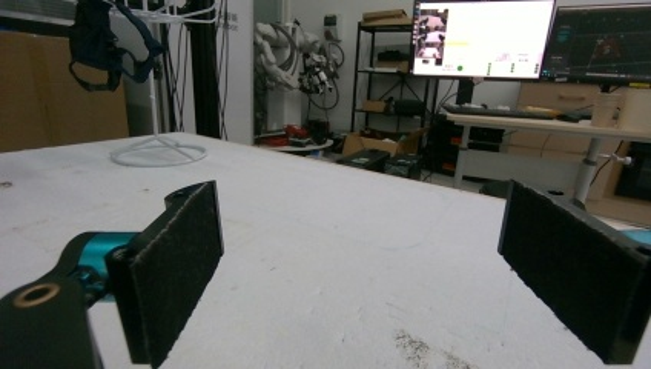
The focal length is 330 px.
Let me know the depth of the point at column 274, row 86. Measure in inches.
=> 117.3
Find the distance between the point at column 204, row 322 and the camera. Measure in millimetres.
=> 189
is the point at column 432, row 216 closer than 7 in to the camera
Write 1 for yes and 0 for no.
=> 0
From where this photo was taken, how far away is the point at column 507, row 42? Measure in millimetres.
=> 1516
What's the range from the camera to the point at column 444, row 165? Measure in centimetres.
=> 280.4
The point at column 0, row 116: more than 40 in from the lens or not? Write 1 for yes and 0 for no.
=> 1
